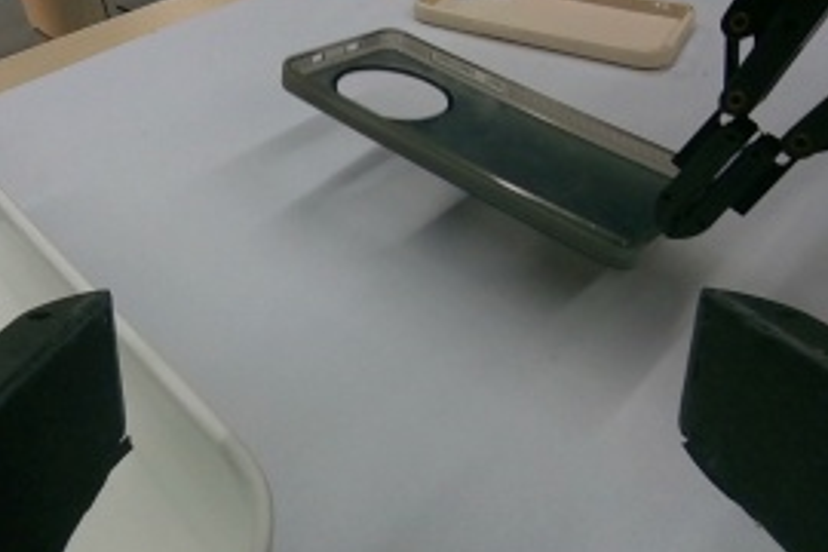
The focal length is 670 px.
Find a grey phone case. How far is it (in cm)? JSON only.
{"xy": [495, 148], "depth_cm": 25.5}
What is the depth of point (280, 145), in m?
0.341
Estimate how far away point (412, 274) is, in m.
0.269
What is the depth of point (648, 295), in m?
0.254
